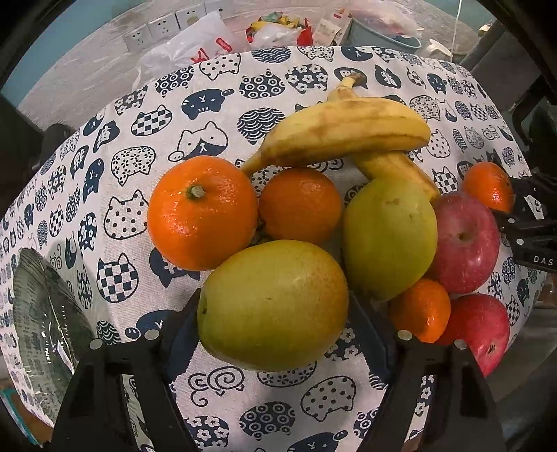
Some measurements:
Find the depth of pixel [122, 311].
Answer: 114 mm.
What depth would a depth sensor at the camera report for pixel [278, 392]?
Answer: 120 mm.
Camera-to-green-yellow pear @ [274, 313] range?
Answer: 78 mm.
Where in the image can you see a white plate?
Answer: Not visible.
